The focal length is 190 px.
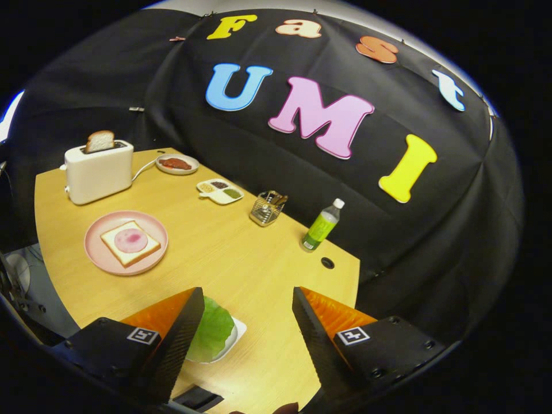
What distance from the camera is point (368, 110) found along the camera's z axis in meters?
0.547

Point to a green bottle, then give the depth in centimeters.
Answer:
[321, 227], 55.5 centimeters

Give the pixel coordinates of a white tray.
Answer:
(240, 332)

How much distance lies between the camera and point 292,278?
457mm

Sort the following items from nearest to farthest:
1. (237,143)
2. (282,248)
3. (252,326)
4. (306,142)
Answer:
(252,326), (282,248), (306,142), (237,143)

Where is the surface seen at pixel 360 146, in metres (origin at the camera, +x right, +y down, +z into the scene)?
(0.319, -0.257, 0.616)

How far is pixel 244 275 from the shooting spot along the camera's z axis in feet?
1.341

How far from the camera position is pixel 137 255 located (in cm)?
28.7

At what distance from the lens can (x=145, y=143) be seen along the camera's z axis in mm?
951

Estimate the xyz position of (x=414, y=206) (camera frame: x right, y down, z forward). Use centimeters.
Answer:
(56.3, -1.2, 61.1)

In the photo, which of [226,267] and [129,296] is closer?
[129,296]

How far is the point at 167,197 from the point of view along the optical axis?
0.538 m

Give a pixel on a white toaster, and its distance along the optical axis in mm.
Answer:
(98, 171), 320 mm

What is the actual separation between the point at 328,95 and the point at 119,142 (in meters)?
0.747

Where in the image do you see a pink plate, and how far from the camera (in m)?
(96, 253), 0.239 m

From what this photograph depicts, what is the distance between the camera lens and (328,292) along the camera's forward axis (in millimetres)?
454

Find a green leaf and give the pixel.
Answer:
[213, 330]

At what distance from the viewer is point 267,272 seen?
0.442 m

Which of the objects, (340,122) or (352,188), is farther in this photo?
(352,188)

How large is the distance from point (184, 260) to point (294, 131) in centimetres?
63.4

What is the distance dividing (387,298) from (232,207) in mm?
881

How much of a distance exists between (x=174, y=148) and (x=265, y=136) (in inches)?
22.64

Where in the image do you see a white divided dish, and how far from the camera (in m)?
(219, 191), 0.682 m
